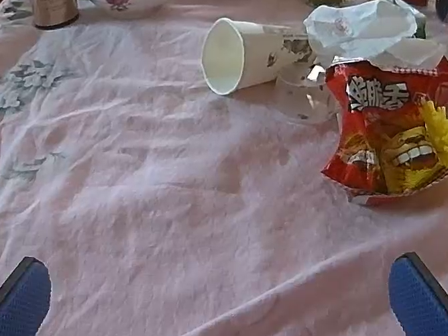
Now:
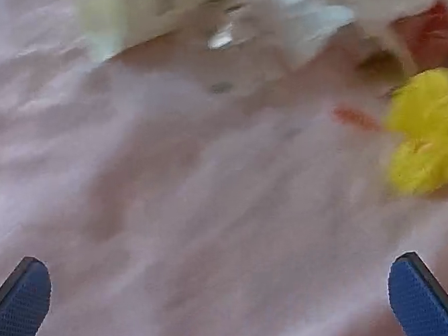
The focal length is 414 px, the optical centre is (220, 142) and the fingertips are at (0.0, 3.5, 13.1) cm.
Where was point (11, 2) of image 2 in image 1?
[143, 51]
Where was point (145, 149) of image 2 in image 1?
[253, 147]
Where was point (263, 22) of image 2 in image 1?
[333, 76]
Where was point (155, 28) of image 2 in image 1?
[263, 76]
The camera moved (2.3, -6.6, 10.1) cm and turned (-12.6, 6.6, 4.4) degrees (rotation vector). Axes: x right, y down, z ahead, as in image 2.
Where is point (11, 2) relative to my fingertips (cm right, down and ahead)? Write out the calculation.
Same point in image 1: (143, 51)
Lens distortion: too large to triangulate
Depth ≈ 27.0 cm
Right of the camera ≈ -15.8 cm
Down from the camera ≈ -10.5 cm
Offset = (right, down, depth) - fingertips = (-15.8, -10.5, 27.0) - (0.0, 3.5, 13.1) = (-15.8, -14.0, 13.9) cm
Between the fingers? no
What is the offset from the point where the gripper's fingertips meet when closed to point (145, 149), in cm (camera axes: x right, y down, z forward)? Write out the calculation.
Same point in image 1: (253, 147)
Lens distortion: small
Corrected for the turn = (253, 147) rotated by (12.6, -6.6, -4.4) degrees = (202, 54)
Shift in y = 54 - 149 = -95 px
Pixels from centre = 54 - 142 = -88 px
Depth = (focal length · move down - pixels from centre · move ahead) / shift = (414 · (-6.6) - (-88) · 10.1) / (-95) = (-2732.4 - (-888.8)) / (-95) = -1843.6 / (-95) = 19.4 cm
Right of the camera = (x - centre x) · depth / focal length = (145 - 220) · 19.4 / 414 = -3.5 cm
Down from the camera = (y - centre y) · depth / focal length = (149 - 142) · 19.4 / 414 = 0.3 cm
Offset = (right, down, depth) - fingertips = (-3.5, 0.3, 19.4) - (0.0, 3.5, 13.1) = (-3.5, -3.2, 6.3) cm
Between the fingers? no
